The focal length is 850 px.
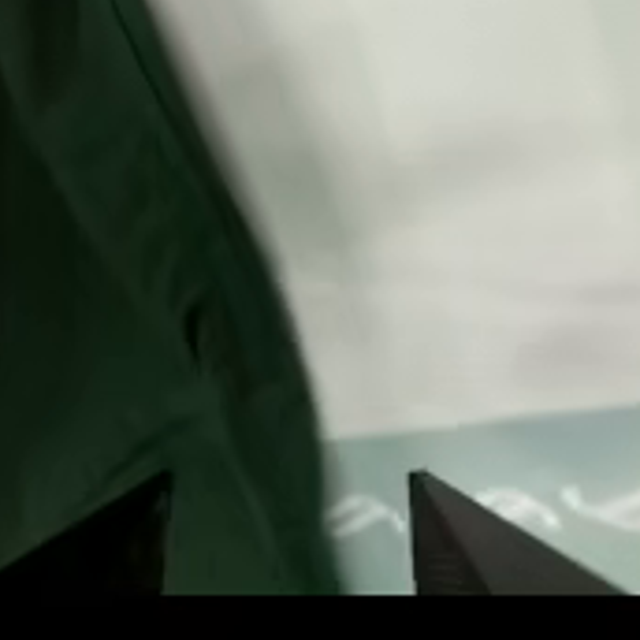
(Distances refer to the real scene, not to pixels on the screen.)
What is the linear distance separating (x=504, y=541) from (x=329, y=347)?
65mm

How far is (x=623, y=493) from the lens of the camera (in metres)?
0.172

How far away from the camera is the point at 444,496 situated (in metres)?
0.177

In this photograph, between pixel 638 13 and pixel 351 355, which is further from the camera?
pixel 351 355

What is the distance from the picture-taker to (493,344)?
17.7cm

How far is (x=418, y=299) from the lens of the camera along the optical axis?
0.601ft

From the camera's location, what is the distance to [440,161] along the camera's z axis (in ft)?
0.557

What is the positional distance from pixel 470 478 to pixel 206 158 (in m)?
0.095

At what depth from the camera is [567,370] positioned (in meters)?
0.170

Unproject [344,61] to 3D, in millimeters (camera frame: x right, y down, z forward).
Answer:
(5, -52, 173)

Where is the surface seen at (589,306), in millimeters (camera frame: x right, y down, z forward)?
(51, -2, 164)

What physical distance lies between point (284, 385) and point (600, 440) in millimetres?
75

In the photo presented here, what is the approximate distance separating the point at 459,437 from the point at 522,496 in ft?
0.059

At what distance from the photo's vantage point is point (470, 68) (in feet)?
0.528

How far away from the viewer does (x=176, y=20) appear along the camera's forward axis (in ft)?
0.626

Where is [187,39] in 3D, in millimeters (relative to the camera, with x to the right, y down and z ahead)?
(-30, -63, 191)

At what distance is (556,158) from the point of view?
158 mm

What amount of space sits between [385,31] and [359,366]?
0.241 ft

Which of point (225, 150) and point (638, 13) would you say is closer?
point (638, 13)
